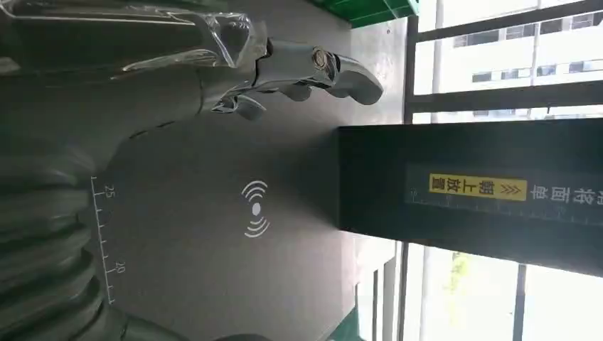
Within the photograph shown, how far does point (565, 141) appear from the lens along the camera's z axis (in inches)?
10.15

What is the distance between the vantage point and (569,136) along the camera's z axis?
0.841 feet

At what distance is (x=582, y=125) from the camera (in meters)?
0.25
